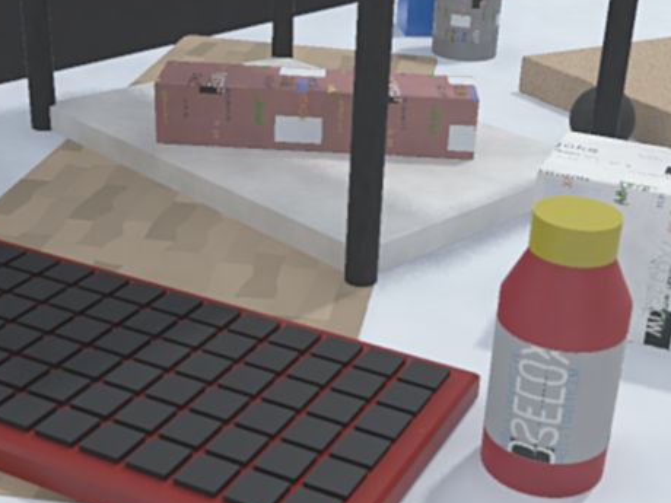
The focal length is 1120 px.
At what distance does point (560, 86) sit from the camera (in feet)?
2.631

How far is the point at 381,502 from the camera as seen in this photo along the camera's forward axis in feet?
1.195

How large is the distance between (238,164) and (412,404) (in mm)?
259

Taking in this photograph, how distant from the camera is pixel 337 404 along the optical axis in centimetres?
40.8

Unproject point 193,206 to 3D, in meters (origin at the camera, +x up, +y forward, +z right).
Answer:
(0.025, 0.613, -0.077)

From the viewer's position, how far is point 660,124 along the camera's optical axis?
72.9 cm

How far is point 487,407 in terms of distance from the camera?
39.7 centimetres

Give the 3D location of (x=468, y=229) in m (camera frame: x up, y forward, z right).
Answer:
(0.012, 0.590, 0.071)

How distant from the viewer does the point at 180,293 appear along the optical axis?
0.484m

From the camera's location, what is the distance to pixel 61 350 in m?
0.436

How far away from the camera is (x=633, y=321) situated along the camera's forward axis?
0.489 metres
